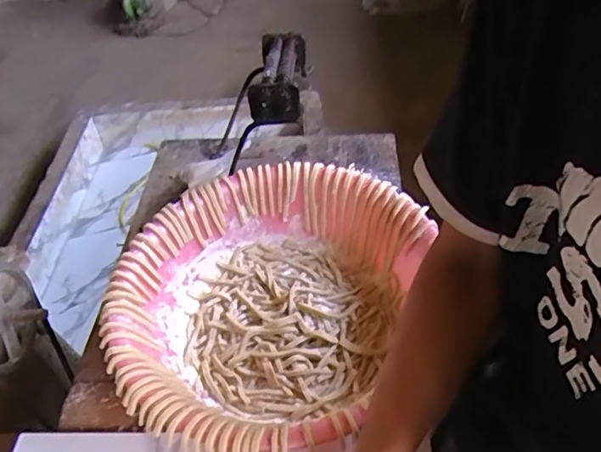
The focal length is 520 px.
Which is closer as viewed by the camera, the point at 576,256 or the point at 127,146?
the point at 576,256

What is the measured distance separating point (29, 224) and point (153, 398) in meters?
1.609

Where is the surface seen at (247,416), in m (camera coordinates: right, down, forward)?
(-0.065, 0.233, 0.631)

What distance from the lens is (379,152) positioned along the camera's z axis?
982 mm

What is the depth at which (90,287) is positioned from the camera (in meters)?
1.944

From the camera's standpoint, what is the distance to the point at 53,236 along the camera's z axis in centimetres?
197.6

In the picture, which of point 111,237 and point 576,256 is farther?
point 111,237

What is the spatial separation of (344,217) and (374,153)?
0.831ft

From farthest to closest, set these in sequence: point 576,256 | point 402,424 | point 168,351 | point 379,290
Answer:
1. point 379,290
2. point 168,351
3. point 402,424
4. point 576,256

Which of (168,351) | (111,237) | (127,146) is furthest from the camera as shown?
(127,146)

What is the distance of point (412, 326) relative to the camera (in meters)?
0.440

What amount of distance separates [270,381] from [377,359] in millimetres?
139

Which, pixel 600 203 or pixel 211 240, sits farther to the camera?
pixel 211 240

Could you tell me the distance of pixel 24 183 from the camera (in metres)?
2.454

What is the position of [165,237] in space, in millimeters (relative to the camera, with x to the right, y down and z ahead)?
(-189, 16, 727)

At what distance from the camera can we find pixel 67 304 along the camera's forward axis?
185.6 cm

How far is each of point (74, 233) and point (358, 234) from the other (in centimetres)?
163.2

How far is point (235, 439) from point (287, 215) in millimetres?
375

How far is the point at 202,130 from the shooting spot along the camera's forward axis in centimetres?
232.7

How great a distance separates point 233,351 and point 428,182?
0.383 m

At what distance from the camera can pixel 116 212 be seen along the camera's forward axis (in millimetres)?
2193

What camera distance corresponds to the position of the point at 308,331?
686 millimetres

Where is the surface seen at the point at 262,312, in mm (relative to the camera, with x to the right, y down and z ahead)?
(-53, 121, 727)
